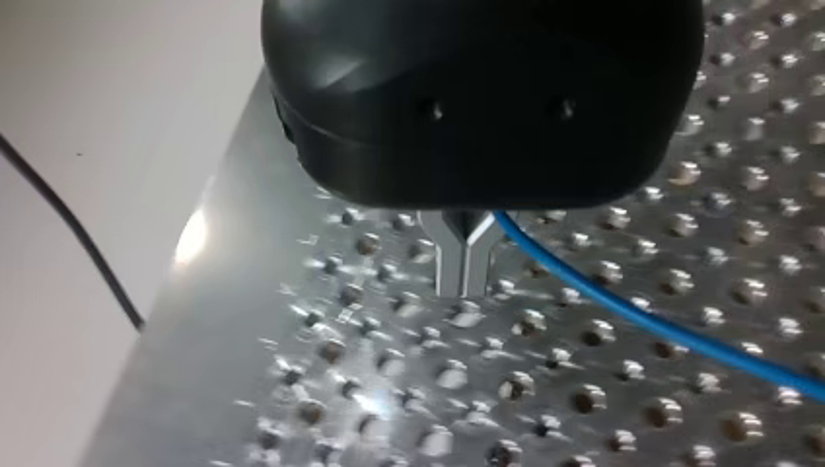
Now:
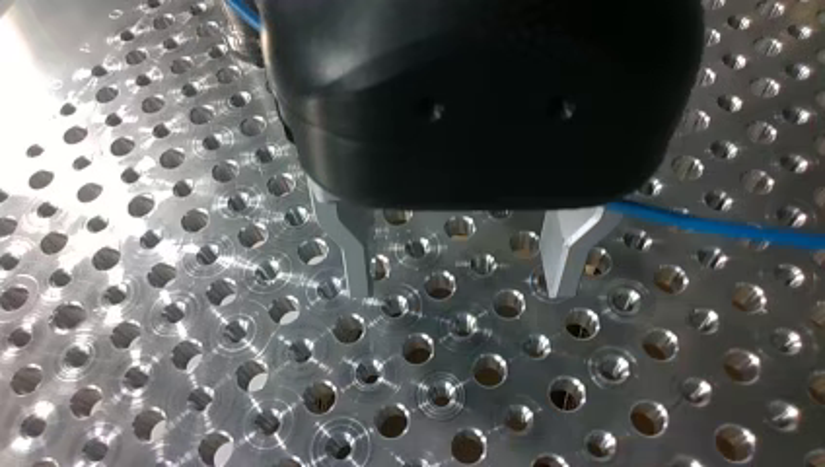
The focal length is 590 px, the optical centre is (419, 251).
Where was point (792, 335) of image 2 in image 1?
out of view
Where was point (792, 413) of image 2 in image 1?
out of view
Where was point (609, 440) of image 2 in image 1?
out of view
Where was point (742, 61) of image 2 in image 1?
out of view
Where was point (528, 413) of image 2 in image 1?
out of view
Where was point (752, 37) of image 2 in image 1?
out of view
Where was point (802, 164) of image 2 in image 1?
out of view
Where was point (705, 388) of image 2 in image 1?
out of view
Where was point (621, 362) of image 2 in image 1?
out of view
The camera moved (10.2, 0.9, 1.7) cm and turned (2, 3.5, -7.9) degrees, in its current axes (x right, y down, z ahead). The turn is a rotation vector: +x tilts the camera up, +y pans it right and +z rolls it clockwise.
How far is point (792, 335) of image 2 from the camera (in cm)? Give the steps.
In image 1: out of view, so can't triangulate
Depth by eye ≈ 15.4 cm
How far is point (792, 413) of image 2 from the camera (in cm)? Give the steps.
In image 1: out of view, so can't triangulate
Depth by eye ≈ 14.4 cm
